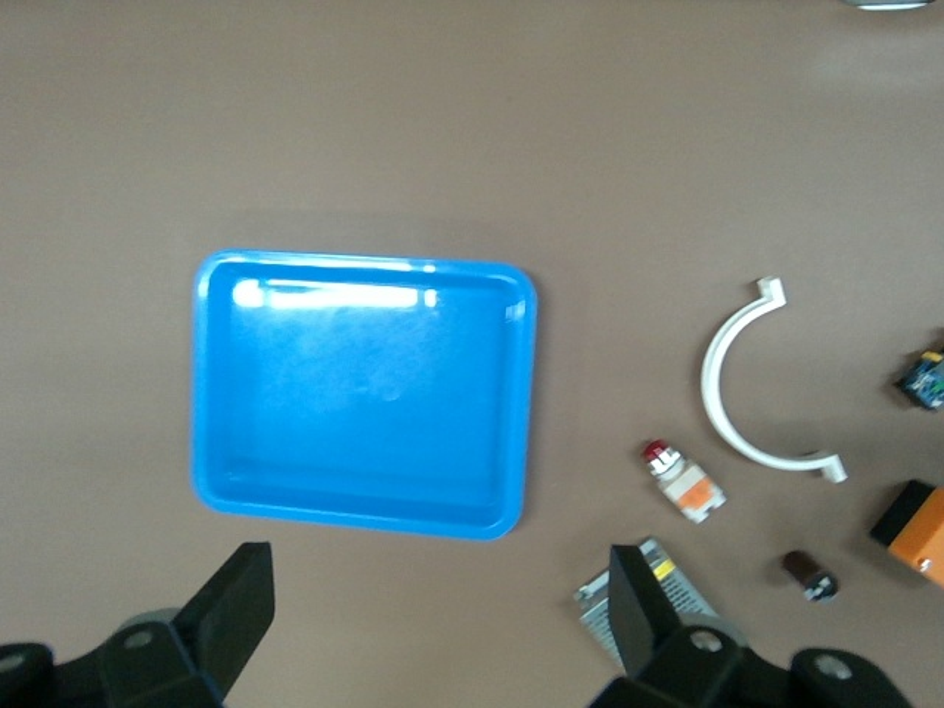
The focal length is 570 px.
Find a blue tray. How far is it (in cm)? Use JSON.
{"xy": [362, 384], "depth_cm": 58.0}
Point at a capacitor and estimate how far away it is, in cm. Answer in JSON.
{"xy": [820, 586], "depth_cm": 50.6}
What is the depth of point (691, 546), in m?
0.561
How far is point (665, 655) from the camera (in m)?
0.101
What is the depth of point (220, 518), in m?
0.607
